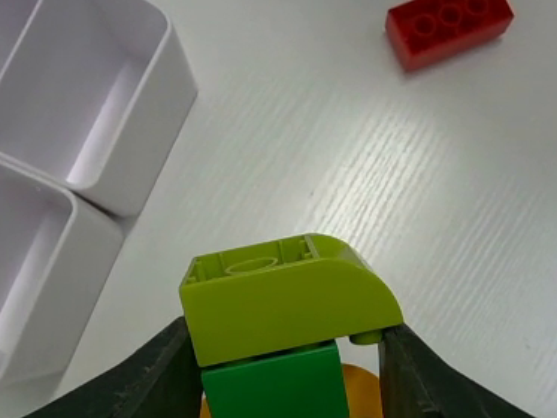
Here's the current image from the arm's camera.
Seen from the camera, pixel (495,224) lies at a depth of 321 millimetres.
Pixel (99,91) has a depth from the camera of 345 millimetres.
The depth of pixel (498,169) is 328 millimetres.
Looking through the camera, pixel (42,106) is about 296 millimetres away.
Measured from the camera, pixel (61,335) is 299 millimetres away.
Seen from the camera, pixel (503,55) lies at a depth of 342 millimetres.
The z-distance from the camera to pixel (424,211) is 325 millimetres.
